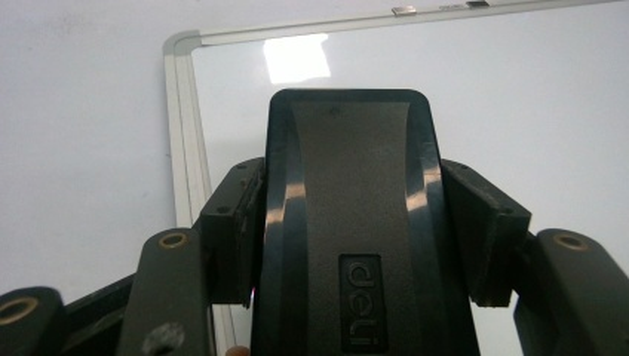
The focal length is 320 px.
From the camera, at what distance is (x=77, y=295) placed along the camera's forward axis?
134mm

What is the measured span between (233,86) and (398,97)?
133 millimetres

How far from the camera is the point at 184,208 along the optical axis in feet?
0.500

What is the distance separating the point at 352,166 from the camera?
0.088m

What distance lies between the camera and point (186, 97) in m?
0.190

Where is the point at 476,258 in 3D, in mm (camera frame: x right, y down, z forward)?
(36, 18, 72)

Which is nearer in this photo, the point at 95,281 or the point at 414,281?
the point at 414,281

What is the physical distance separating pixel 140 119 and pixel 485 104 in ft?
0.715

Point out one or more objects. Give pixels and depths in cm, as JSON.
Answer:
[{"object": "black eraser", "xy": [349, 193], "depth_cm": 8.5}]

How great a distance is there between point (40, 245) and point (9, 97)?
110 mm

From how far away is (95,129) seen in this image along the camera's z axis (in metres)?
0.183

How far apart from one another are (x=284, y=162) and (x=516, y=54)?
23.7 cm

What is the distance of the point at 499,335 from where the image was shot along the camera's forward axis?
136 millimetres

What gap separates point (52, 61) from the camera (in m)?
0.212

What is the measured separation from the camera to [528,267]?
0.206ft

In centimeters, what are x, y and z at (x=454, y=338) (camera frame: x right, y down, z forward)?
(3.0, 3.4, 6.8)

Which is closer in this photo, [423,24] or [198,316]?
[198,316]

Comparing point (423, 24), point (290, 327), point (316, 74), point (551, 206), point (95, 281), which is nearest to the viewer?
point (290, 327)
